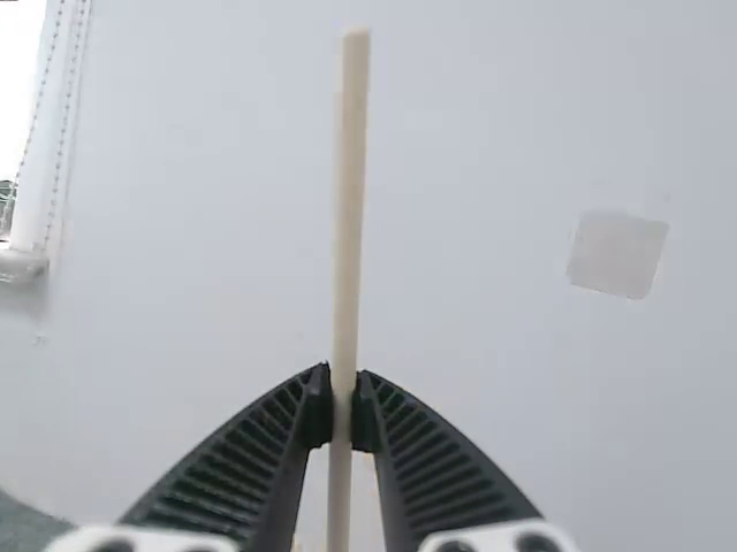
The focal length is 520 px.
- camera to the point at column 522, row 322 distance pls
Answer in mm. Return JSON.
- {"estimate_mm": 394}
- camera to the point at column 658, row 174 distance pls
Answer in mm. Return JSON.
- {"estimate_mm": 366}
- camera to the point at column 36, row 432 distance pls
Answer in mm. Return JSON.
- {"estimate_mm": 533}
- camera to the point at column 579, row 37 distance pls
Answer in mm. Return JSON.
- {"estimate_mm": 377}
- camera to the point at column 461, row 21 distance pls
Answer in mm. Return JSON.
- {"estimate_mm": 398}
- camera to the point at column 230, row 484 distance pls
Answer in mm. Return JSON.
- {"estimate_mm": 86}
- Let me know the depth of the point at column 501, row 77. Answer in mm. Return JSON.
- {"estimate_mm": 394}
